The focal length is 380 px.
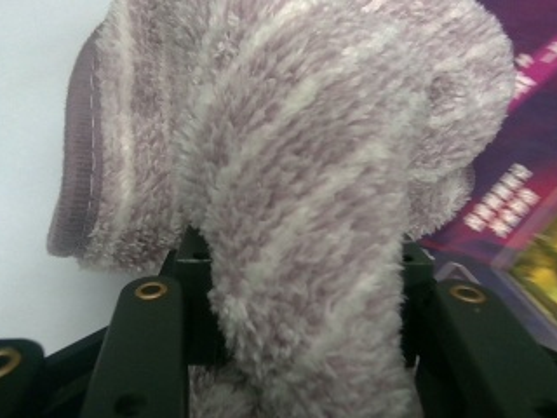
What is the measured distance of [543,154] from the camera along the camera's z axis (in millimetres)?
138

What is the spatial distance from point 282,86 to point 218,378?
0.199 feet

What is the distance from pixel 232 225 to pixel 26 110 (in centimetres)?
13.5

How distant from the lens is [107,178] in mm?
88

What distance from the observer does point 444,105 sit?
0.087 meters

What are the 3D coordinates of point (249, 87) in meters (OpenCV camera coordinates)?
(-0.005, -0.022, 0.070)

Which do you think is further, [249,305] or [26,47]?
[26,47]

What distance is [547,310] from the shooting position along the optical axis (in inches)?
4.53

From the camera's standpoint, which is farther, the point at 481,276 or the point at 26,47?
the point at 26,47

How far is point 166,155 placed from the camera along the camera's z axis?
0.298 feet

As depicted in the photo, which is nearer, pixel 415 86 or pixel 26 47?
pixel 415 86

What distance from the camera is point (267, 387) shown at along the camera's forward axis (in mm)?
68

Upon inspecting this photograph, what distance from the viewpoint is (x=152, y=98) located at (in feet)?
0.297

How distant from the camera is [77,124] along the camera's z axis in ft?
0.291

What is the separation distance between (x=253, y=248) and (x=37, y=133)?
0.129m

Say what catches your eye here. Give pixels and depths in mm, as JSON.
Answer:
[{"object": "magazine", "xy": [550, 194], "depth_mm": 131}]

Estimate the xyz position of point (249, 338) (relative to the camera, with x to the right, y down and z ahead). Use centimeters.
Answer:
(-0.5, 2.3, 6.8)

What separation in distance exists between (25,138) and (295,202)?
0.449ft
